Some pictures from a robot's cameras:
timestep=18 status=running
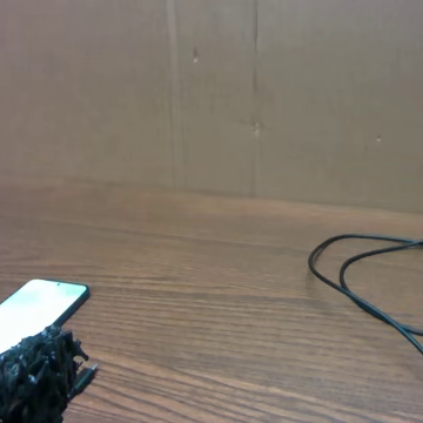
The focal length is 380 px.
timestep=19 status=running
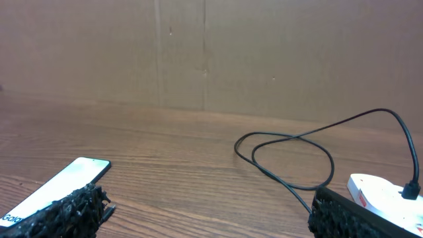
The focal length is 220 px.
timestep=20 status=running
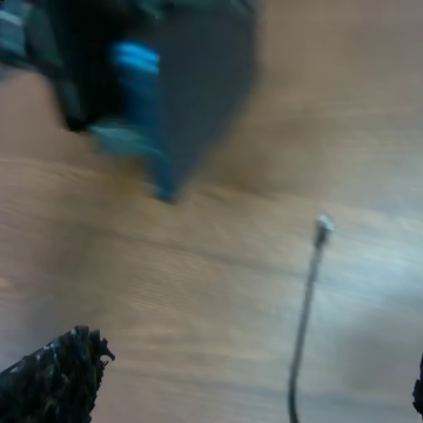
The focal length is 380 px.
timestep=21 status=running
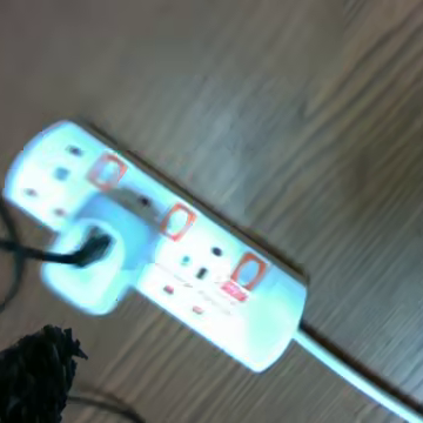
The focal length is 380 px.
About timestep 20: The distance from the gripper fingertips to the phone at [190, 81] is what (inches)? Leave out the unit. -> 4.8
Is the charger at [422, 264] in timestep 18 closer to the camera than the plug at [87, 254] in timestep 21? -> Nope
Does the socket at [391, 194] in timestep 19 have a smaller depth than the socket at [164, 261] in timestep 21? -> Nope
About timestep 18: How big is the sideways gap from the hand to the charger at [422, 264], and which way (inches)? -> right 7.6
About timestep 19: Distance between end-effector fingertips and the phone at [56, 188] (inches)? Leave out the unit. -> 14.2
